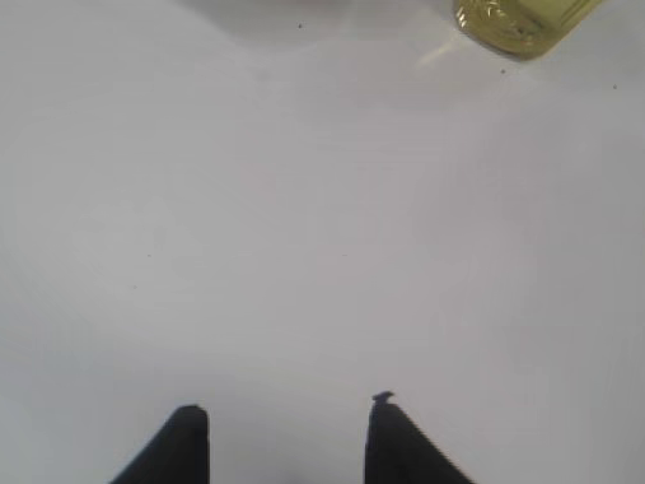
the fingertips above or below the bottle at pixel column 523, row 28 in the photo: Below
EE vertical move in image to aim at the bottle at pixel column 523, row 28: Up
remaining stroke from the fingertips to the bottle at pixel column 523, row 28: 26 cm
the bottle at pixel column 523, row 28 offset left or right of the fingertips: Right 13 cm
